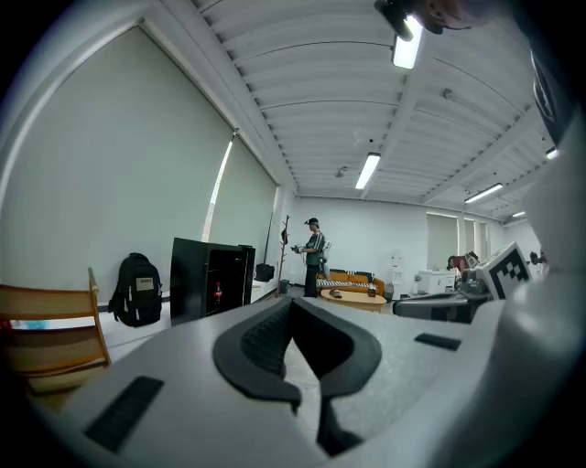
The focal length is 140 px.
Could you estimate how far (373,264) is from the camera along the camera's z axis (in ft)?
11.083

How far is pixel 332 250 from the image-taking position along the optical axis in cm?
370.9

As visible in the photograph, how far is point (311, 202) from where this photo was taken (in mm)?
4082

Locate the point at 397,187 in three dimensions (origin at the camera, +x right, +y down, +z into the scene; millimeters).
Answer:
(2842, -1157, 3043)

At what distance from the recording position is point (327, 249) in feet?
7.829

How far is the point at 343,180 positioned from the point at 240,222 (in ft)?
8.918

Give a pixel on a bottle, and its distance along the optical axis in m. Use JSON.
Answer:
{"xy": [217, 293], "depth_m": 0.880}

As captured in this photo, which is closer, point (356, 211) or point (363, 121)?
point (363, 121)

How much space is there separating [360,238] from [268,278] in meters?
2.659

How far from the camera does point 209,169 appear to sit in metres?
1.329

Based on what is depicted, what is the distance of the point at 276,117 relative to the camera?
1.682m

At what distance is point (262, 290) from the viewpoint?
243.0cm

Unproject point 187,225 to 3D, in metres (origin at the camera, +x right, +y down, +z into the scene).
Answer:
(-1.019, -0.058, 1.173)

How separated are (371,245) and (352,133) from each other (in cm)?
284.6

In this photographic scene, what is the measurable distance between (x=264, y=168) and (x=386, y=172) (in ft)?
8.623

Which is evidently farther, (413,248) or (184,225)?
(413,248)

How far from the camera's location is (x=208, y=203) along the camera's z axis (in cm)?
140.4

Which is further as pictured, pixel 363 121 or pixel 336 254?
pixel 336 254
